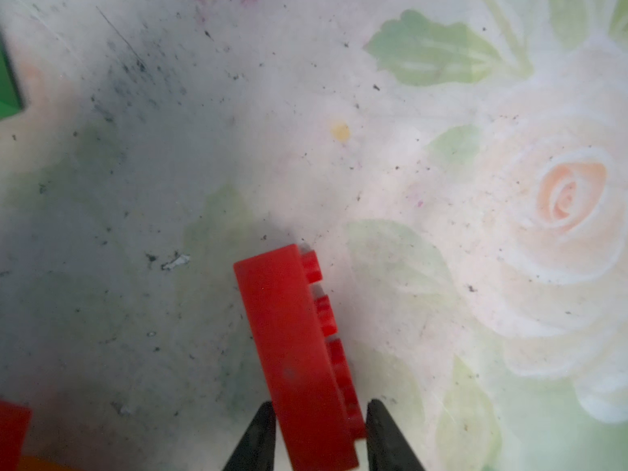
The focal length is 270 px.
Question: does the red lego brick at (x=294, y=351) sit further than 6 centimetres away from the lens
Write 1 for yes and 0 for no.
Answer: 1

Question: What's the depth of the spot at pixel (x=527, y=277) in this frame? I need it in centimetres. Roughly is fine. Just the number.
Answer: 10

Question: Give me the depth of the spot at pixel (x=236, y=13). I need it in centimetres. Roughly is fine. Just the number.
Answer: 11

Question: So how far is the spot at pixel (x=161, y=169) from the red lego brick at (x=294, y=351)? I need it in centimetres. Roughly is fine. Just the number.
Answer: 8

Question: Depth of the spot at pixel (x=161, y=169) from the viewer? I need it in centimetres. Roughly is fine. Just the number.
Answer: 11

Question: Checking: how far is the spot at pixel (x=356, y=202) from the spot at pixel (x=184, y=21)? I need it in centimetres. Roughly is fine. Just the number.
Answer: 9

